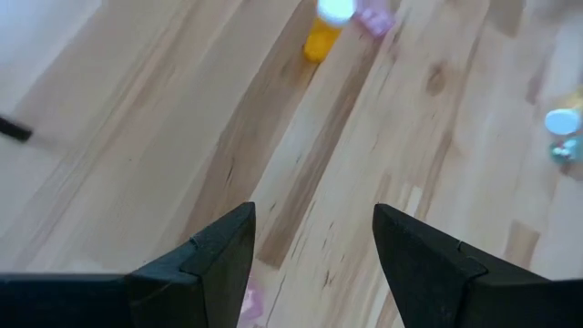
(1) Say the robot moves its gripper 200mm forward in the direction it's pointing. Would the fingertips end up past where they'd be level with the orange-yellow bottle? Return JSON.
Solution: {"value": true}
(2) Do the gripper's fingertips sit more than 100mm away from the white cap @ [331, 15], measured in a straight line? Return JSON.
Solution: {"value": true}
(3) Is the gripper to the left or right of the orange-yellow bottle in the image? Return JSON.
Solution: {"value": "left"}
